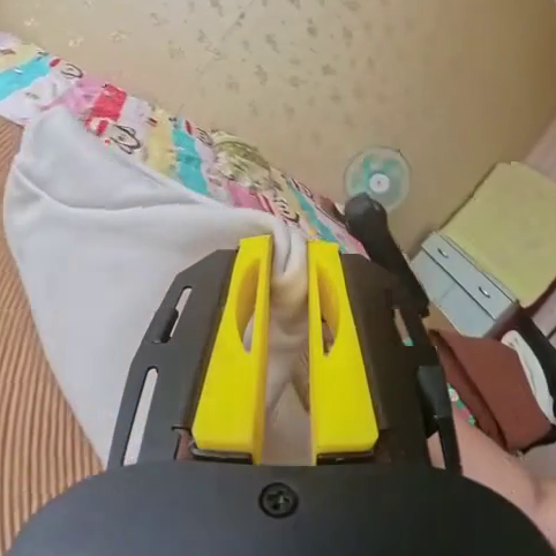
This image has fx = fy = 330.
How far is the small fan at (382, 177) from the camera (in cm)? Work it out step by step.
True size ≈ 37.2 cm
Opposite edges: (348, 165), (408, 186)
Apparent size = sqrt((408 - 348)^2 + (186 - 165)^2) = 64 px
Distance from the camera = focal length * true size / apparent size = 330 * 37.2 / 64 = 191.8 cm
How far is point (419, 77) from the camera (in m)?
1.842
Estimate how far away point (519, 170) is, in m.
2.380
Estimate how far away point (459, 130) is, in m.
2.186
